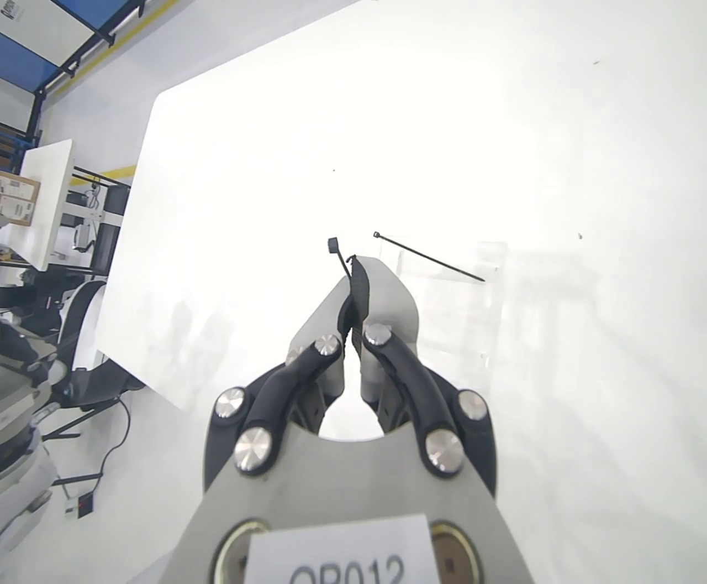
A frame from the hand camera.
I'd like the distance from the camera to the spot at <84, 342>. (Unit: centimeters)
129.2cm

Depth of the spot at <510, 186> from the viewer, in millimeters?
209mm

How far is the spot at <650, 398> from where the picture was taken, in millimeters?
158mm

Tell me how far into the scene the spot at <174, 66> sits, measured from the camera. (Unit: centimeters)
181.9cm

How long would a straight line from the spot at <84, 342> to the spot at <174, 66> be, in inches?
78.5in

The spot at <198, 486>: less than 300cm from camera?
yes

